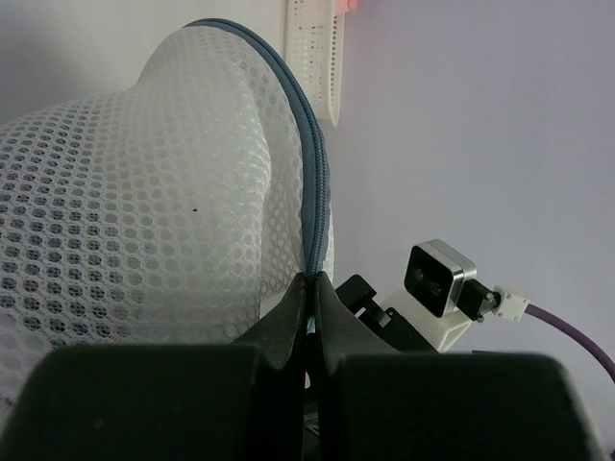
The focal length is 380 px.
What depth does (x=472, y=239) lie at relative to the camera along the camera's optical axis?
2.639 ft

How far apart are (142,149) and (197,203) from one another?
0.03 m

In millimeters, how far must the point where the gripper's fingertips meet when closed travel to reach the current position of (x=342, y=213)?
710

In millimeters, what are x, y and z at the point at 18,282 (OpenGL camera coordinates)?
(-84, -14, -106)

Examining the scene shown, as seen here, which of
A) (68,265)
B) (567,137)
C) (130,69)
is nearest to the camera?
(68,265)

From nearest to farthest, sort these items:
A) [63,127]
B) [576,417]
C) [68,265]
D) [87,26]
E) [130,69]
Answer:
[576,417] < [68,265] < [63,127] < [87,26] < [130,69]

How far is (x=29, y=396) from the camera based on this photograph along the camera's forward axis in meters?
0.03

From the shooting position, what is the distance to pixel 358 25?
0.84 m

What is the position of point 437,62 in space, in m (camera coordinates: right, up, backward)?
(0.271, 0.368, -0.812)

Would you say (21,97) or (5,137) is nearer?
(5,137)

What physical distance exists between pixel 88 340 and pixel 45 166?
0.06 metres

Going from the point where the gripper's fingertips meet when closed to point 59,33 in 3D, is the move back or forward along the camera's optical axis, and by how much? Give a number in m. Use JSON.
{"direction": "forward", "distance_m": 0.049}

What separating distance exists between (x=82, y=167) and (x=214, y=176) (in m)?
0.04

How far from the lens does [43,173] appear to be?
0.12 meters

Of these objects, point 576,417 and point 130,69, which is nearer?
point 576,417

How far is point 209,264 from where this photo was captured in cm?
12.4

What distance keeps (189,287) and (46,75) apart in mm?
156

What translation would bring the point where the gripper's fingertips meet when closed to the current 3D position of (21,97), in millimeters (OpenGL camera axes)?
(-139, 84, -31)

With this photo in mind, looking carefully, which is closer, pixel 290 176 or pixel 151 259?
pixel 151 259

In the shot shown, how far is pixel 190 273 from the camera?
122mm

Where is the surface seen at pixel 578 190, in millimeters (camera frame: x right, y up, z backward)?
(544, 85, -762)

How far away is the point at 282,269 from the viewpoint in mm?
147

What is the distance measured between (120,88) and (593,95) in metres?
0.88

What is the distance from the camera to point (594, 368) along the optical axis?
0.77 meters

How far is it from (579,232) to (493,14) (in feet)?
1.61

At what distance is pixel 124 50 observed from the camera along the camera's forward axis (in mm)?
250

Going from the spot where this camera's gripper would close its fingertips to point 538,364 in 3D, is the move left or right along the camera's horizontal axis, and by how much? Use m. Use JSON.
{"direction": "right", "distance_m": 0.022}
